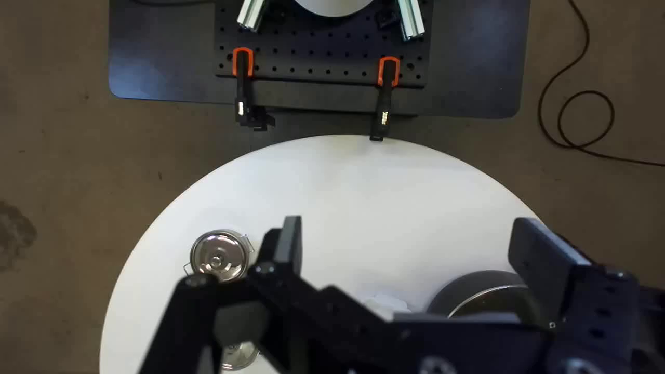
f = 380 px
Q: What is the depth value of the pot located at [456, 290] in centimeters? Leave out the unit.
A: 63.7
Q: Estimate depth: the white table located at [338, 192]. (Unit: centimeters) Leave out the unit.
A: 67.2
Q: Check whether the point at [475, 206] lies at a greater depth than the point at [531, 176]. (Y/N)
A: N
Q: quick check: the point at [571, 202] or the point at [334, 174] closer to cam?
A: point at [334, 174]
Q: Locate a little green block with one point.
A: not found
